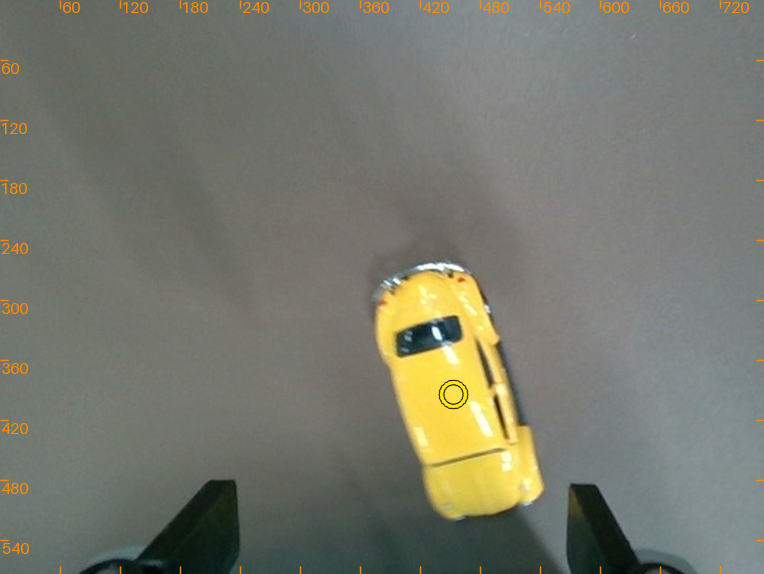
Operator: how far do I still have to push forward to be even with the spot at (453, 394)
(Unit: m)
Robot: 0.05
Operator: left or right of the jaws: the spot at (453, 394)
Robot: right
